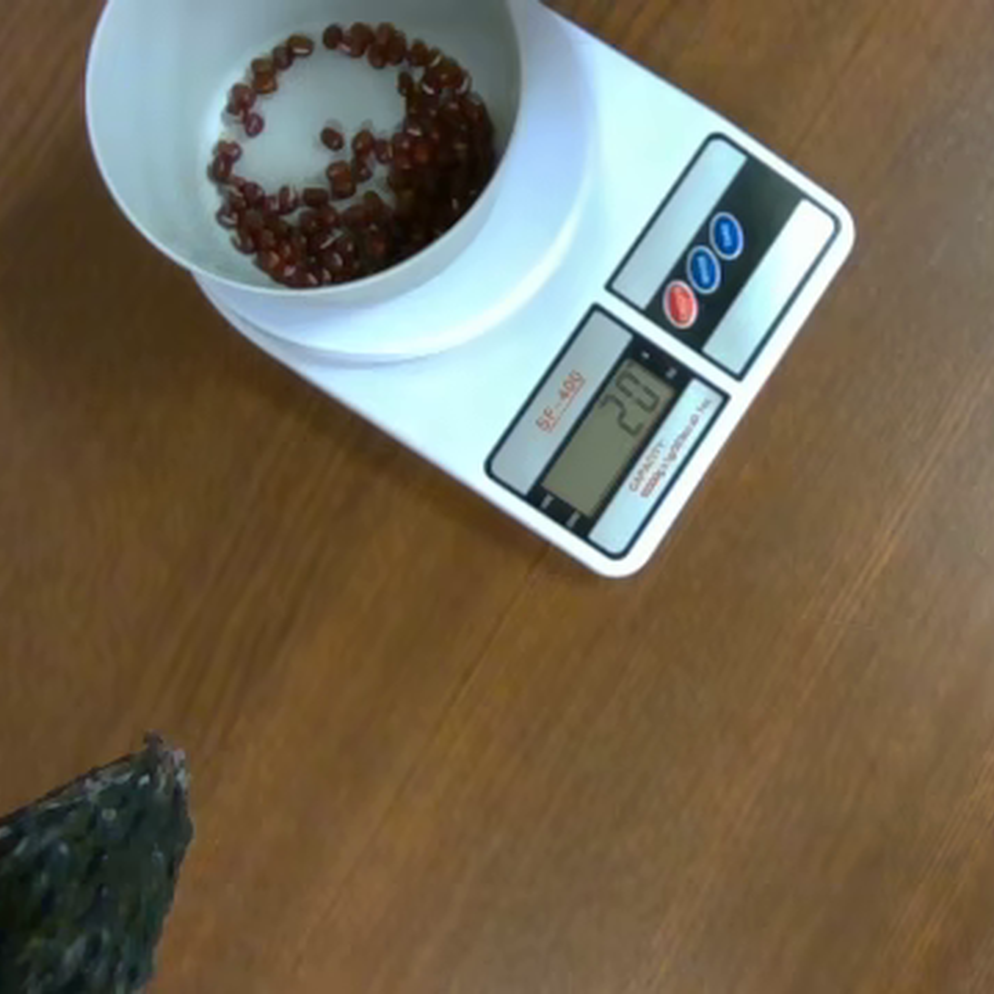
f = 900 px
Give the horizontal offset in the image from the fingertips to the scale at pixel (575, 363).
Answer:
left: 0.5 inches
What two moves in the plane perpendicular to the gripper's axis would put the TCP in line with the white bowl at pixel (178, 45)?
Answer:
left: 5.1 inches, up: 3.0 inches
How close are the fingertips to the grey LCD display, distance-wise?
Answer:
8.4 inches
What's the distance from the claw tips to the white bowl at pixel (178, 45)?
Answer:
10.6 inches
